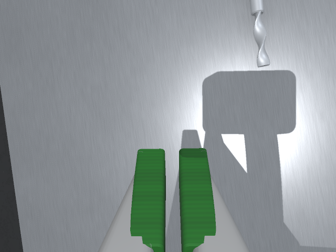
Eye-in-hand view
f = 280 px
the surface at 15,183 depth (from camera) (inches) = 11.0
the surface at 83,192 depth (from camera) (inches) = 10.2
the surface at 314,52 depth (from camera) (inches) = 8.2
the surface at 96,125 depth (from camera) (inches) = 10.0
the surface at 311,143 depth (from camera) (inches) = 8.3
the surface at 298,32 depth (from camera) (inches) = 8.3
